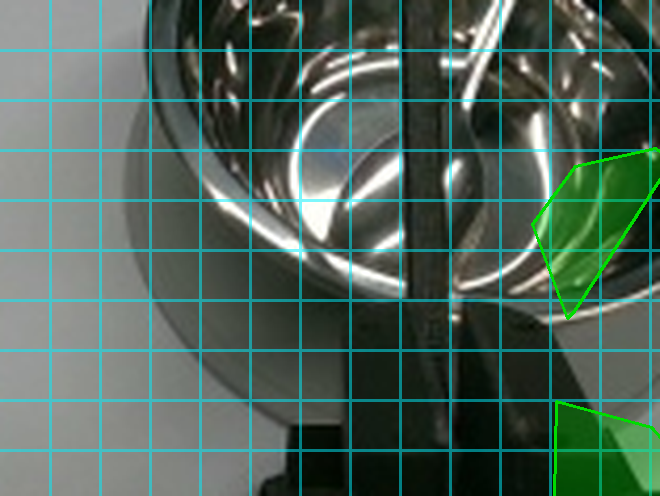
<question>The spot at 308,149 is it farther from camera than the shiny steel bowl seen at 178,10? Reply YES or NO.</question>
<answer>YES</answer>
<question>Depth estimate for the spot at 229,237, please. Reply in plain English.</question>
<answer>In camera coordinates, the spot at 229,237 has a depth of 8.8 inches.</answer>
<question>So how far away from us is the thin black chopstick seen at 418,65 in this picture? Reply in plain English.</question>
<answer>The camera is separated from the thin black chopstick seen at 418,65 by 4.5 inches.</answer>
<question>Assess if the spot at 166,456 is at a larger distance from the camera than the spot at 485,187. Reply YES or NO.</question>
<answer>NO</answer>
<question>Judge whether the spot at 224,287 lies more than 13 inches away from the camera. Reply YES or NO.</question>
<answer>NO</answer>
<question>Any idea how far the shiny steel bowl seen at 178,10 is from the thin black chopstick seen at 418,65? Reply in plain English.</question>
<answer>distance from the shiny steel bowl seen at 178,10 to the thin black chopstick seen at 418,65 is roughly 3.9 inches</answer>
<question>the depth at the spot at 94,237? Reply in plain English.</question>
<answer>In this image, the depth of the spot at 94,237 is roughly 8.9 inches.</answer>
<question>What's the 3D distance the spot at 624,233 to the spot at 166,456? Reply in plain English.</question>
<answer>distance from the spot at 624,233 to the spot at 166,456 is roughly 4.6 inches</answer>
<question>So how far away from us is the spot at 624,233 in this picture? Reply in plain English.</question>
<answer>The z-distance from the camera to the spot at 624,233 is 8.4 inches.</answer>
